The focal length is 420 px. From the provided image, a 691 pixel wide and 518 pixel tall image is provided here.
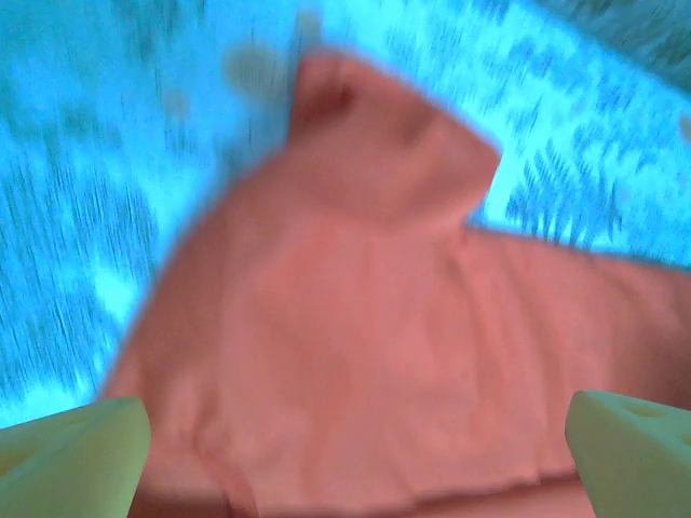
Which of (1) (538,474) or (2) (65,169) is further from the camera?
(1) (538,474)

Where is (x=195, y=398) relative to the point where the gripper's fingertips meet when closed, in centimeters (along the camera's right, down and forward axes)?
(-7.9, 3.6, 11.7)

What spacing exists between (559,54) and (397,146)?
0.248 metres

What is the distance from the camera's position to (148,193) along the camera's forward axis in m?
0.212

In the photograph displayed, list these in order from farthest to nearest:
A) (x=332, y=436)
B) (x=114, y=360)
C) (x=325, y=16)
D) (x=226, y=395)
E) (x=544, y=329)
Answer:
(x=544, y=329), (x=325, y=16), (x=332, y=436), (x=226, y=395), (x=114, y=360)

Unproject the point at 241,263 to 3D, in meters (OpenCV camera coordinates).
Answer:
(-0.057, 0.002, 0.224)

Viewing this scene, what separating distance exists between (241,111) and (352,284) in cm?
11.9

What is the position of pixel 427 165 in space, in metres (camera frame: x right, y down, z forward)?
(0.046, -0.056, 0.249)

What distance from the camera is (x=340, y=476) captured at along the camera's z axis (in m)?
0.240

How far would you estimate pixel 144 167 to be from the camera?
21.2cm

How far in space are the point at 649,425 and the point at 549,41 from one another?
40.2 cm

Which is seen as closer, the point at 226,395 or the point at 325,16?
the point at 226,395

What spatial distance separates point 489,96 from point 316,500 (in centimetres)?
31.2

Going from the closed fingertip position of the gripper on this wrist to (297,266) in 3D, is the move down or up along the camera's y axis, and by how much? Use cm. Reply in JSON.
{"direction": "up", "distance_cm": 3.1}

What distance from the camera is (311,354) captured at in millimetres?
241

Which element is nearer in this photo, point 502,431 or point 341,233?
point 341,233

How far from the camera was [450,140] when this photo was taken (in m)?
0.256

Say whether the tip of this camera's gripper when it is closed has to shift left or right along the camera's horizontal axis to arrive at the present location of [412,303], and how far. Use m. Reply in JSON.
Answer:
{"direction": "right", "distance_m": 0.040}

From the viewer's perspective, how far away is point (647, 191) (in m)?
0.424

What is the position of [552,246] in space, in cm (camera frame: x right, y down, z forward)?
(16.8, -1.1, 34.7)

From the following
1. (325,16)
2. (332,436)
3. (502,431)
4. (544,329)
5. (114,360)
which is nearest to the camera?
(114,360)

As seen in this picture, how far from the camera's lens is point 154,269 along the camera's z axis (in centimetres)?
20.9

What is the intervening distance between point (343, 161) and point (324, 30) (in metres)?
0.100

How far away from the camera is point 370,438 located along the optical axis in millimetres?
252

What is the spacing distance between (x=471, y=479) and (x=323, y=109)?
0.260 meters

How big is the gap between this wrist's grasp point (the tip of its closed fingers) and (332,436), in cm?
16.2

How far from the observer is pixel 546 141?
35.9 cm
